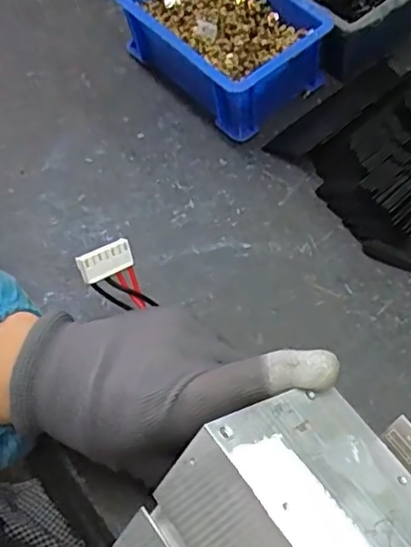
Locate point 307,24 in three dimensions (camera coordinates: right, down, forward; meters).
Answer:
(0.073, -0.174, 0.436)

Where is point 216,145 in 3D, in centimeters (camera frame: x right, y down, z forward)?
(0.9, -9.2, 45.3)

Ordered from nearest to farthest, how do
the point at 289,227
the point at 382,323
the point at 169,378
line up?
the point at 169,378
the point at 382,323
the point at 289,227

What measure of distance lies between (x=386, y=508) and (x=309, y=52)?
1.056 ft

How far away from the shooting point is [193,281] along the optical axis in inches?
15.78

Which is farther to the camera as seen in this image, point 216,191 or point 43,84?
point 43,84

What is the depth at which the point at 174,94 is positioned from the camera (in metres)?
0.48

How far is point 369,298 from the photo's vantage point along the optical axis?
0.38 metres

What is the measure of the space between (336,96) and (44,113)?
0.22 m

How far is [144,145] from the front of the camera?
0.46m

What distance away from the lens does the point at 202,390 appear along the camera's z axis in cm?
25.9

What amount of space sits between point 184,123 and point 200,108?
1.8 cm

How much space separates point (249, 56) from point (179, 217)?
128mm

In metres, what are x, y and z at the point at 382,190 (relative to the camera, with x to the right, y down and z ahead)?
(0.114, -0.053, 0.386)

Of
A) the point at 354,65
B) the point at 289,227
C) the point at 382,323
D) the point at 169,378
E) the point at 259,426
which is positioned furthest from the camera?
the point at 354,65

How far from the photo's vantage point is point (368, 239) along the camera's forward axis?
39.5cm

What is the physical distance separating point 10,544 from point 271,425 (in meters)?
0.32

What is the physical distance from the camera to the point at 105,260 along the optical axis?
1.060 feet

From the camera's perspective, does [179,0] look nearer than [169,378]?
No

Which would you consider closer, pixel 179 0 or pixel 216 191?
pixel 216 191

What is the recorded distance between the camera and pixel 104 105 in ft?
1.56

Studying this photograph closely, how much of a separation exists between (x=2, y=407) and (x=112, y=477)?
3.02 inches

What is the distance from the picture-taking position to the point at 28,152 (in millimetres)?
461
